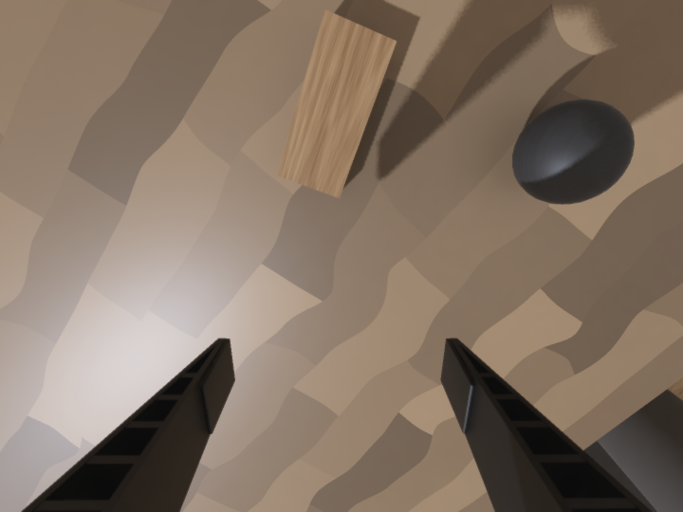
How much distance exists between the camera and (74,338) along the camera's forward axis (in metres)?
0.20

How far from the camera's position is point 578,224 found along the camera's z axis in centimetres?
17.3

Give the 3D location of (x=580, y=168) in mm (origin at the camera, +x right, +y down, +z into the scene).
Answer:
(90, -33, 123)

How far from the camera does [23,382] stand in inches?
8.10

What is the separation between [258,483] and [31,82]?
273mm

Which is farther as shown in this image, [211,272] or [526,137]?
[211,272]

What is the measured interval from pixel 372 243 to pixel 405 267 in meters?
0.02

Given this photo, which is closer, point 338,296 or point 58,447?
point 338,296

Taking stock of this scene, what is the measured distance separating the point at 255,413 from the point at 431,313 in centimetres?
13.3

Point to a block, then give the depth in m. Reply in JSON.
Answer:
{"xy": [335, 103], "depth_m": 0.138}

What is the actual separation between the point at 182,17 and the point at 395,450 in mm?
276

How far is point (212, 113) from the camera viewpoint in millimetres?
153

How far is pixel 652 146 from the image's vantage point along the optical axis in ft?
0.53

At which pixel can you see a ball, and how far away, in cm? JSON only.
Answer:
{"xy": [573, 152], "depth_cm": 12.2}

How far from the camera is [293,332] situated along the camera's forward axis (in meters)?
0.20

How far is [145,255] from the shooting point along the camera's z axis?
0.18m

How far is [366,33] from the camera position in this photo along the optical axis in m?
0.13

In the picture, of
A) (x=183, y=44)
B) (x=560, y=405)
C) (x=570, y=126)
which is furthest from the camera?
(x=560, y=405)

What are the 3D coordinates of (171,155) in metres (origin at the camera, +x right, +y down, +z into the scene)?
(-0.083, -0.049, 0.160)
